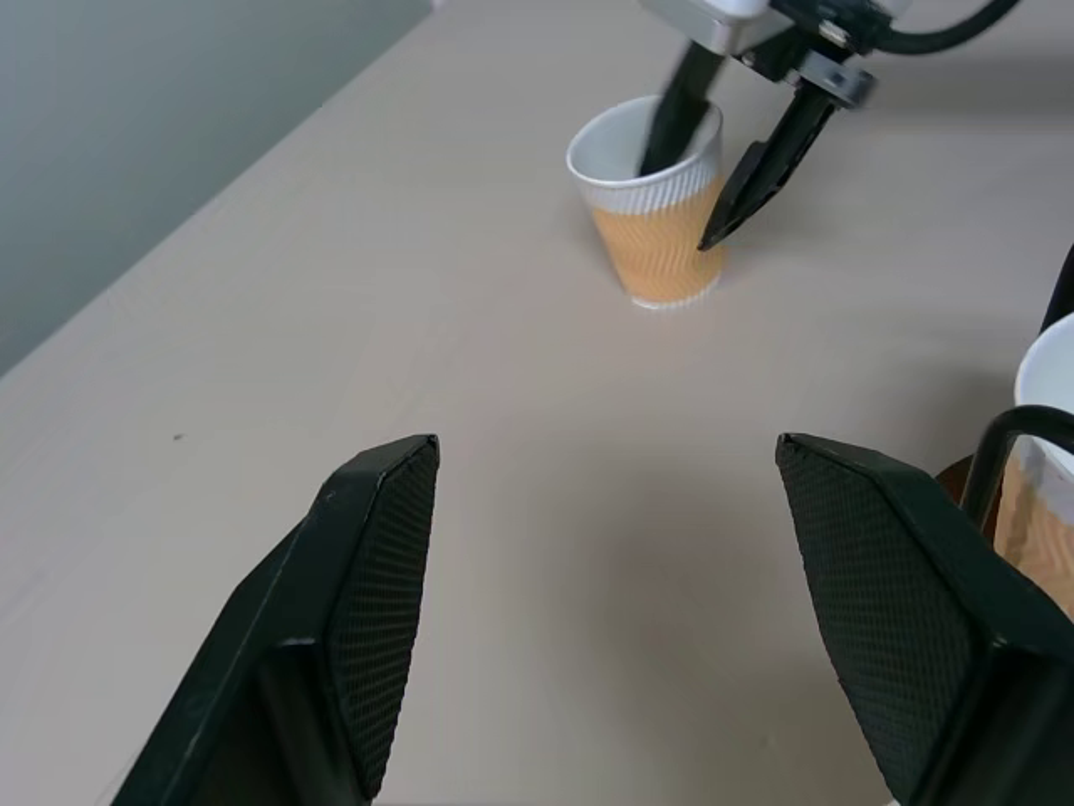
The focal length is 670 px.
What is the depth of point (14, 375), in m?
0.577
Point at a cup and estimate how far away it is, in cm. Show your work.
Location: (650, 219)
Opposite edges: (643, 98), (648, 306)
Size in the image = √((648 - 643)² + (306 - 98)²) = 208 px
Physical size ≈ 10.5 cm
Depth = focal length · physical size / size in the image = 670 · 10.5 / 208 = 33.8 cm
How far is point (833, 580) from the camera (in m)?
0.086
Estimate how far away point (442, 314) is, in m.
0.419
